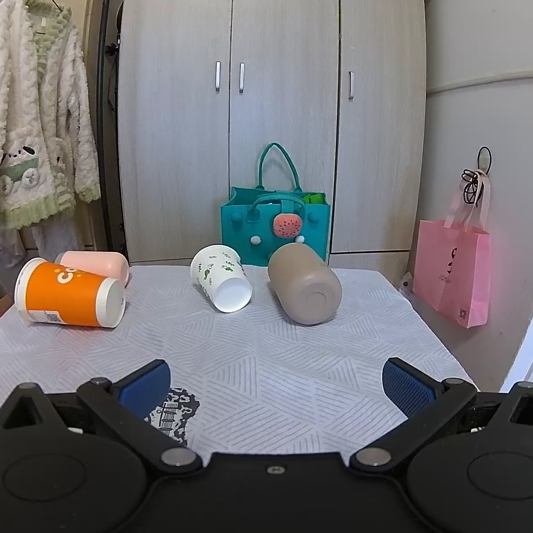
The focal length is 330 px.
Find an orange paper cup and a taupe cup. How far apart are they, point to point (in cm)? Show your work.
Orange paper cup: at (67, 298), depth ≈ 33.2 cm
Taupe cup: at (306, 289), depth ≈ 37.5 cm
Difference across the image ≈ 27.8 cm
Depth difference = 37.5 − 33.2 = 4.3 cm
Distance = √(difference across the image² + depth difference²) = √(27.8² + 4.3²) = 28.1 cm
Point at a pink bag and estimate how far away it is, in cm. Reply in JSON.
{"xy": [454, 270], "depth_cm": 83.2}
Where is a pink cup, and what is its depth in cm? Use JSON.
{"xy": [96, 263], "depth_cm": 42.8}
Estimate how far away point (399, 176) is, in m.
1.077
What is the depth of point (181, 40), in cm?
76.8
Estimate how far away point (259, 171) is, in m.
0.945
